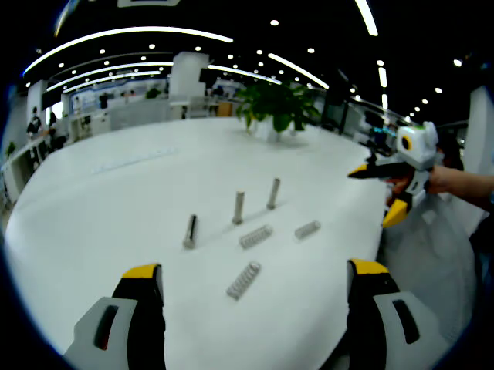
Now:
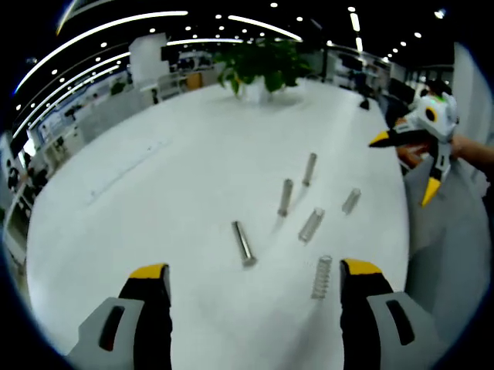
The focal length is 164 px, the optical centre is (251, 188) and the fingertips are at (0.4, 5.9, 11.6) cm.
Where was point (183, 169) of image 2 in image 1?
[177, 173]
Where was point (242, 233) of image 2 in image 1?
[196, 225]
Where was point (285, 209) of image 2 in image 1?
[239, 219]
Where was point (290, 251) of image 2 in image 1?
[227, 250]
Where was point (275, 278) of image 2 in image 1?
[203, 265]
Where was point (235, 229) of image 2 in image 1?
[191, 220]
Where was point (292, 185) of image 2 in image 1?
[243, 194]
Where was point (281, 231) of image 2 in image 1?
[227, 234]
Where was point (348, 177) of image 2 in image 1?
[315, 212]
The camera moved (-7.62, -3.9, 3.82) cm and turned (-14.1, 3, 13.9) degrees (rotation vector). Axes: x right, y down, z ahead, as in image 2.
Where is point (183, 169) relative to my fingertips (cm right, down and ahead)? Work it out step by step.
Match in image 1: (177, 173)
Lens distortion: too large to triangulate
Depth ≈ 30.2 cm
Right of the camera ≈ -13.5 cm
Down from the camera ≈ -3.8 cm
Offset = (right, down, depth) − fingertips = (-13.5, -3.8, 30.2) − (0.4, 5.9, 11.6) = (-13.9, -9.7, 18.6) cm
Between the fingers? no
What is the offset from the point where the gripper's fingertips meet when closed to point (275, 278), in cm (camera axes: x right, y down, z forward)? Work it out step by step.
Match in image 1: (203, 265)
Lens distortion: too large to triangulate
Depth ≈ 16.2 cm
Right of the camera ≈ 2.6 cm
Down from the camera ≈ 10.0 cm
Offset = (right, down, depth) − fingertips = (2.6, 10.0, 16.2) − (0.4, 5.9, 11.6) = (2.2, 4.1, 4.6) cm
Between the fingers? no
